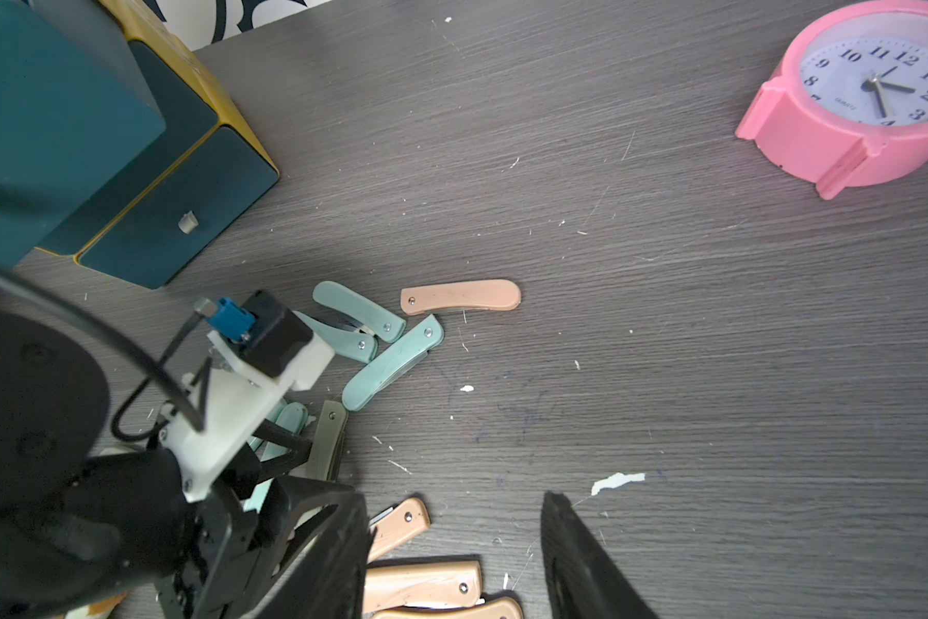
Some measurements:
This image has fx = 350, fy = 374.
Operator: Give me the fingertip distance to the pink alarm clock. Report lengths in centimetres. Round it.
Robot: ~30 centimetres.
